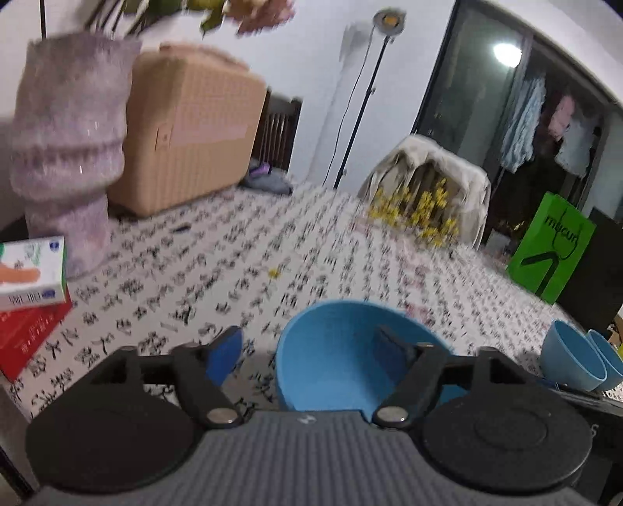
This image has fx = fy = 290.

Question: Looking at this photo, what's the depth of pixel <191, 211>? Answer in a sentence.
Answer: The estimated depth of pixel <191, 211> from the camera is 455 millimetres.

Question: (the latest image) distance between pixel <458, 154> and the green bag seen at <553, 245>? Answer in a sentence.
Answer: Between pixel <458, 154> and the green bag seen at <553, 245>, the distance is 1637 millimetres.

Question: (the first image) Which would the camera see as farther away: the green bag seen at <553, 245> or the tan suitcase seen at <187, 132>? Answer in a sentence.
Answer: Comparing the tan suitcase seen at <187, 132> and the green bag seen at <553, 245>, the more distant object is the green bag.

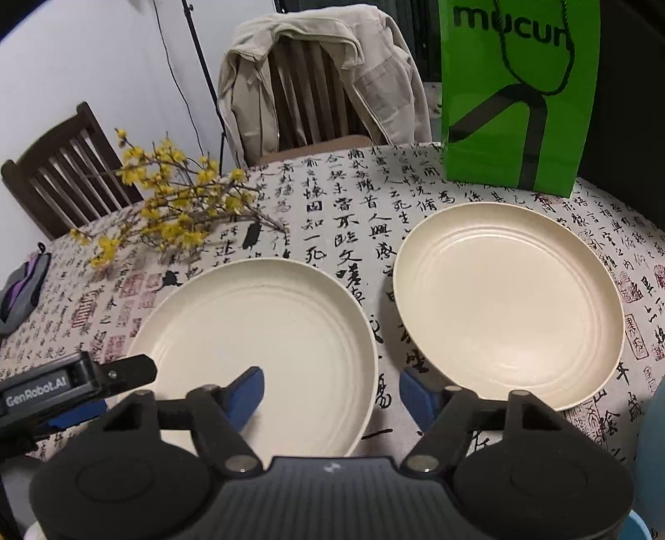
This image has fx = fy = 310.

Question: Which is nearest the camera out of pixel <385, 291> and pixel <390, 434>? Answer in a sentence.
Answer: Of pixel <385, 291> and pixel <390, 434>, the one in front from the camera's view is pixel <390, 434>.

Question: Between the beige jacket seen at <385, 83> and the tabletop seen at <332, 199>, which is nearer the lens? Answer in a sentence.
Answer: The tabletop seen at <332, 199> and the beige jacket seen at <385, 83> differ in depth, and the closer of them is the tabletop.

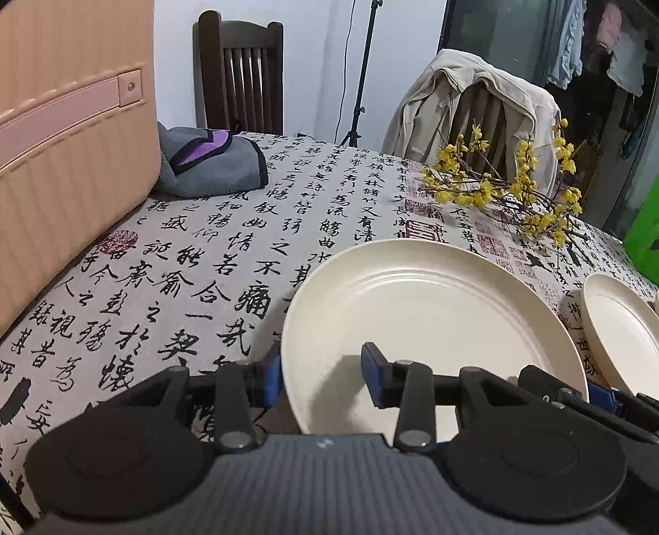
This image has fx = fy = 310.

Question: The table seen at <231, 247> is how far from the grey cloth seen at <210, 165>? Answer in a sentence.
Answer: The estimated distance from the table seen at <231, 247> to the grey cloth seen at <210, 165> is 138 millimetres.

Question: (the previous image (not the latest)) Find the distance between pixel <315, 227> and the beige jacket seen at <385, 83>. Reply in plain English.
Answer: Straight-line distance, pixel <315, 227> to the beige jacket seen at <385, 83>: 761 millimetres.

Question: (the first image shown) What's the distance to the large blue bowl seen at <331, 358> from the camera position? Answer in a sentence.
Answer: The image puts the large blue bowl seen at <331, 358> at a depth of 233 millimetres.

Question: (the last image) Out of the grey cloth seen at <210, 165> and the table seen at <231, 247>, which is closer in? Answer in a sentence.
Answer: From the camera's viewpoint, the closer of the grey cloth seen at <210, 165> and the table seen at <231, 247> is the table.

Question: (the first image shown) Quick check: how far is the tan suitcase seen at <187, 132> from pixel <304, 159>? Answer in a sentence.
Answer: The tan suitcase seen at <187, 132> and pixel <304, 159> are 1484 millimetres apart.

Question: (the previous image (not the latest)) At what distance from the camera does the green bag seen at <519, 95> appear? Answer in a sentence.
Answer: Measured from the camera, the green bag seen at <519, 95> is 226 millimetres away.

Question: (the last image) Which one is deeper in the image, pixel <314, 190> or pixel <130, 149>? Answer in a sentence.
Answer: Out of pixel <130, 149> and pixel <314, 190>, the one further from the camera is pixel <314, 190>.

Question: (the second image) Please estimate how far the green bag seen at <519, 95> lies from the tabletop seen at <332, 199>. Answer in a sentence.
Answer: The direct distance between the green bag seen at <519, 95> and the tabletop seen at <332, 199> works out to 250 millimetres.

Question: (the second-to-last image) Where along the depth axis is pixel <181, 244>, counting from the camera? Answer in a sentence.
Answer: The distance between the lens and pixel <181, 244> is 342 millimetres.

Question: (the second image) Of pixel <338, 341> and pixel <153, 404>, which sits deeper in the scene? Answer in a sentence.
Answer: Depth comparison of pixel <338, 341> and pixel <153, 404>: the farther is pixel <338, 341>.

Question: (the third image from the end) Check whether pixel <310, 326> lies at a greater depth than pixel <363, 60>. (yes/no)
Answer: no

